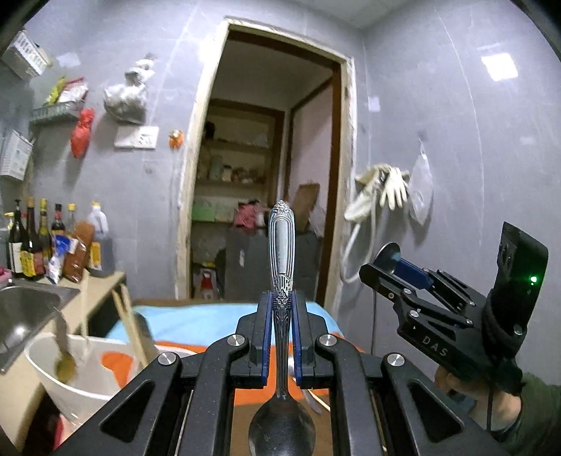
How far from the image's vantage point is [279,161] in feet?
7.100

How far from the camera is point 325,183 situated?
4.886 ft

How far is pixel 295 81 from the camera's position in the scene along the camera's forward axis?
180.5 centimetres

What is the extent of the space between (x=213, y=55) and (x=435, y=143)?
994mm

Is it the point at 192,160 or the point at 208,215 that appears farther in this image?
the point at 208,215

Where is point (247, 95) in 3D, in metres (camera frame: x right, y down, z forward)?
(-0.329, -1.358, 1.979)

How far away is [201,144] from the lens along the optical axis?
6.470ft

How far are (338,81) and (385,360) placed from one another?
1.384 m

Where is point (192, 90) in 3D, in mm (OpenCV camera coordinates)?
(-348, -558, 724)

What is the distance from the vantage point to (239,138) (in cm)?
212.9

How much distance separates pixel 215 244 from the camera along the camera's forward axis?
6.728 ft

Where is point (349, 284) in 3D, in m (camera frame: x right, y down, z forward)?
(0.346, 0.280, 1.062)

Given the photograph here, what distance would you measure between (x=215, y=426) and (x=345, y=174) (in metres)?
1.112

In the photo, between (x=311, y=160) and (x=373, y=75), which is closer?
(x=373, y=75)

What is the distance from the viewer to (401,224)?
33.81 inches

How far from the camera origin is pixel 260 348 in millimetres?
74

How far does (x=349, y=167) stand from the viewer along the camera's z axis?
3.411 ft

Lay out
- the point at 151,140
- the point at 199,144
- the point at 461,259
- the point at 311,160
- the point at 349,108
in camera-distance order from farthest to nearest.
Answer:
the point at 311,160, the point at 349,108, the point at 199,144, the point at 151,140, the point at 461,259

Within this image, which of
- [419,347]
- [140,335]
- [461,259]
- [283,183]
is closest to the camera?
[419,347]

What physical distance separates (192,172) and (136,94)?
15.30 inches

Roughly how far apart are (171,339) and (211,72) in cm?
95.3

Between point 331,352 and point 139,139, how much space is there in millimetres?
882
